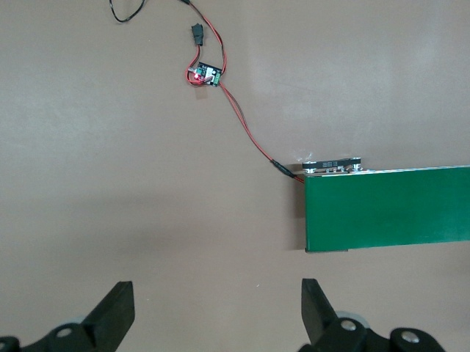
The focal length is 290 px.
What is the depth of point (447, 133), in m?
0.59
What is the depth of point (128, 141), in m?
0.59
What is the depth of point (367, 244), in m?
0.55
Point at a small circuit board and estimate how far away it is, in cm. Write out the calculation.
Pixel: (206, 72)
Opposite edges: (195, 70), (219, 78)
Apparent size = sqrt((219 - 195)**2 + (78 - 70)**2) = 25 px
True size ~ 5.0 cm
Depth = focal length * true size / apparent size = 290 * 5.0 / 25 = 58.0 cm
